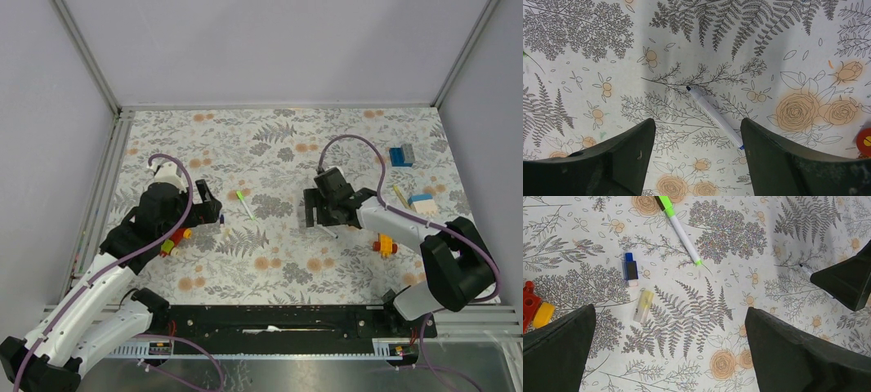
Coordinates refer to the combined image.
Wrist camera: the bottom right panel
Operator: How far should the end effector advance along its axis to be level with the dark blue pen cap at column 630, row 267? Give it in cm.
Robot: The dark blue pen cap at column 630, row 267: 13.3 centimetres.
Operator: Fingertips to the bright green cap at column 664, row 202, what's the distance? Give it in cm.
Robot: Roughly 22.4 centimetres.
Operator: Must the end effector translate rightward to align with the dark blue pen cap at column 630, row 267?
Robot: Nope
